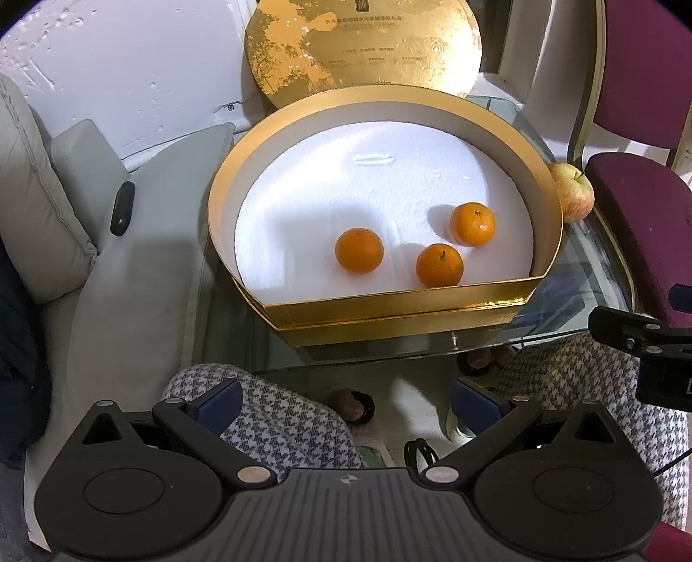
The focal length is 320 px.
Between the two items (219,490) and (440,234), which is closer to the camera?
(219,490)

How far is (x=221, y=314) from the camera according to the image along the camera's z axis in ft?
1.242

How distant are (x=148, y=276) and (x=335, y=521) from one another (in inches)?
15.26

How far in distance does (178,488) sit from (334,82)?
497 millimetres

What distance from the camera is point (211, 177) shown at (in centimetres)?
39.7

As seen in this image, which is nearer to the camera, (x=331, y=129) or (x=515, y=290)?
(x=515, y=290)

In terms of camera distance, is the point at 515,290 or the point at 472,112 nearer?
the point at 515,290

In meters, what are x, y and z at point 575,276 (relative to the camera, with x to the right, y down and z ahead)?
(0.283, -0.035, 0.336)

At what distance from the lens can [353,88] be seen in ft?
1.202

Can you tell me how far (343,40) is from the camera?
14.05 inches

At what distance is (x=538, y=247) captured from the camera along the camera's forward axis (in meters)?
0.301

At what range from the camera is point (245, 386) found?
285 mm

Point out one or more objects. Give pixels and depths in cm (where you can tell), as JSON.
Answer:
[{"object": "dark remote", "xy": [122, 207], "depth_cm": 36.9}, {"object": "gold box", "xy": [391, 309], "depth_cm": 25.0}, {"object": "grey sofa", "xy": [39, 207]}]

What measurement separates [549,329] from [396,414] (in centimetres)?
43.4

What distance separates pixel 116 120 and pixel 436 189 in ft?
1.985

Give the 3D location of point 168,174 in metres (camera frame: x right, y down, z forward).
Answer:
(-0.275, -0.196, 0.402)

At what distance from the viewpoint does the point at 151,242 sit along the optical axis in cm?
35.4

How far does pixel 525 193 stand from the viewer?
13.18 inches
